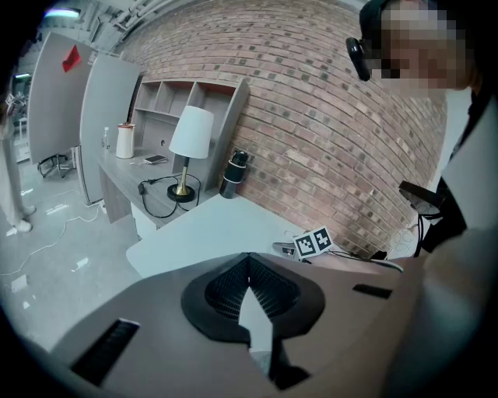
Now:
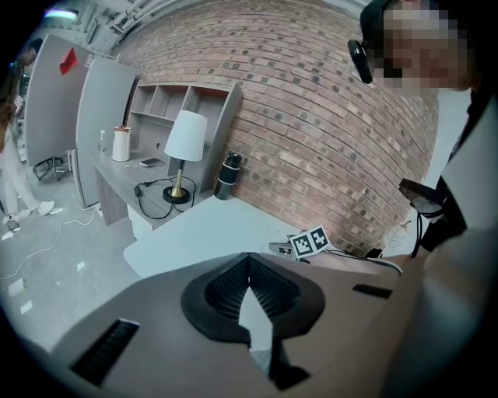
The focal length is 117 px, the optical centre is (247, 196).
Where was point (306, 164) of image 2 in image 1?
[315, 163]
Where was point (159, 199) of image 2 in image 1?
[164, 197]
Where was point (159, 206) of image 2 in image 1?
[163, 204]
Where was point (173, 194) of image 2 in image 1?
[178, 192]
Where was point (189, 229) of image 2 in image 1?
[194, 229]
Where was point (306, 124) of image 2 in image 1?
[314, 122]
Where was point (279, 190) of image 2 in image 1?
[286, 190]
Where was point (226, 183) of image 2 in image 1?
[232, 182]
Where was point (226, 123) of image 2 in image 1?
[232, 120]
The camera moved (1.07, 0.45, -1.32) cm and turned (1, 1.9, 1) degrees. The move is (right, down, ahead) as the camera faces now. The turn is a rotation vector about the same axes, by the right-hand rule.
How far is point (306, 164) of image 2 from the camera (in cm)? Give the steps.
Match in image 1: (315, 163)
Lens distortion: too large to triangulate
Depth ~ 56.8 cm
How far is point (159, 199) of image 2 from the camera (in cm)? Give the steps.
Match in image 1: (164, 197)
Lens distortion: too large to triangulate
Depth ~ 45.8 cm
